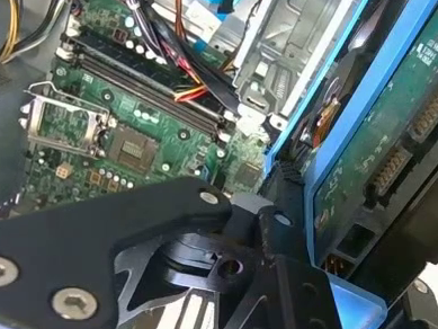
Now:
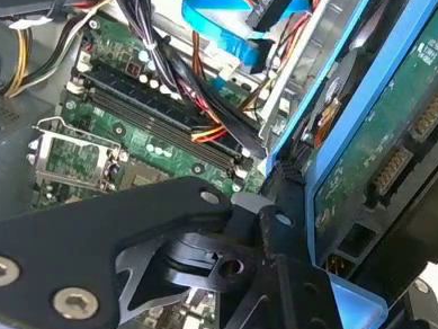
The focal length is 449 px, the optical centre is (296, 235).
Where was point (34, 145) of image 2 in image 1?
[26, 109]
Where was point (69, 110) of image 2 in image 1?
[59, 77]
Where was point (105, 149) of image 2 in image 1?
[94, 115]
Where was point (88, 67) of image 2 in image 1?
[77, 32]
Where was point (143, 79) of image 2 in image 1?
[129, 45]
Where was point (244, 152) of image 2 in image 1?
[227, 115]
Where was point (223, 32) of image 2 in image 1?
out of view
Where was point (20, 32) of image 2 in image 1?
out of view
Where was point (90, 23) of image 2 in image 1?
out of view
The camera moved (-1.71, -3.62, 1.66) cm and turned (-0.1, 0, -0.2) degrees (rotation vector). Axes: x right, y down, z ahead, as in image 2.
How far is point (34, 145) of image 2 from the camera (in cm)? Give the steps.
Same point in image 1: (26, 109)
Lens distortion: small
Without the rotation = (26, 109) rotated by (0.1, 0, 0.2) degrees = (26, 107)
Disparity in y = 107 - 145 = -38 px
Pixels from centre = 107 - 235 = -128 px
Depth = (focal length · move down - pixels from centre · move ahead) / disparity = (449 · (-3.62) - (-128) · 1.66) / (-38) = (-1625.38 - (-212.48)) / (-38) = -1412.9 / (-38) = 37.2 cm
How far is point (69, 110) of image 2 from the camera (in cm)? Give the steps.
Same point in image 1: (59, 77)
Lens distortion: small
Without the rotation = (59, 77) rotated by (0.1, 0, 0.2) degrees = (59, 75)
Disparity in y = 75 - 110 = -35 px
Pixels from centre = 75 - 235 = -160 px
Depth = (focal length · move down - pixels from centre · move ahead) / disparity = (449 · (-3.62) - (-160) · 1.66) / (-35) = (-1625.38 - (-265.6)) / (-35) = -1359.78 / (-35) = 38.9 cm
